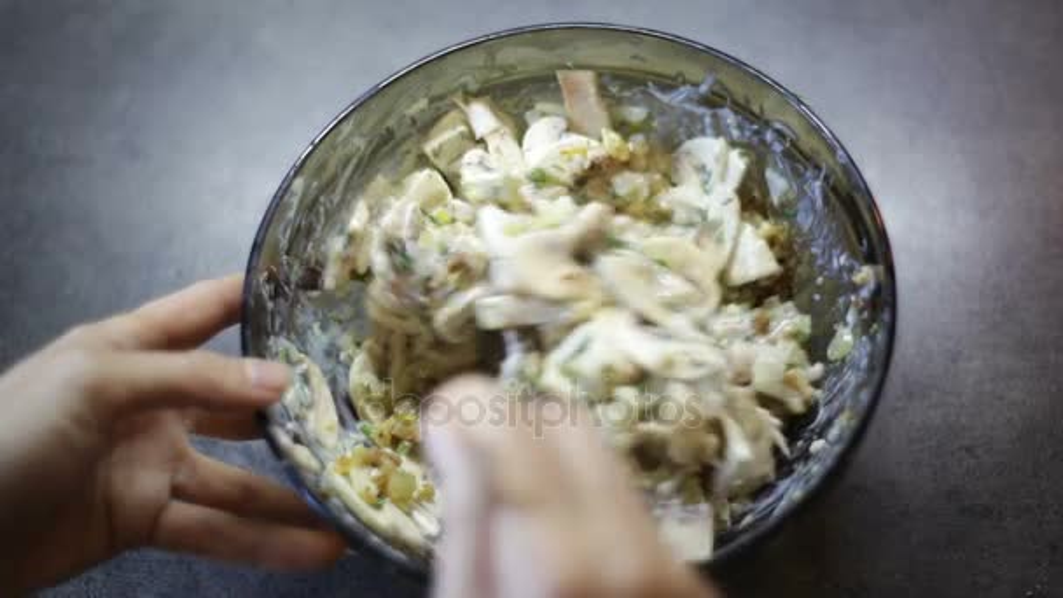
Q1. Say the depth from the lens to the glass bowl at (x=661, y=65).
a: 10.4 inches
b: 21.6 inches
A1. b

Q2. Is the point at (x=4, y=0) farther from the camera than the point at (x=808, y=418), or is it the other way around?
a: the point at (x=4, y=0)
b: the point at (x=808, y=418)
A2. a

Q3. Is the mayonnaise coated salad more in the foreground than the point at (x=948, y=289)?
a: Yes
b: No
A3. a

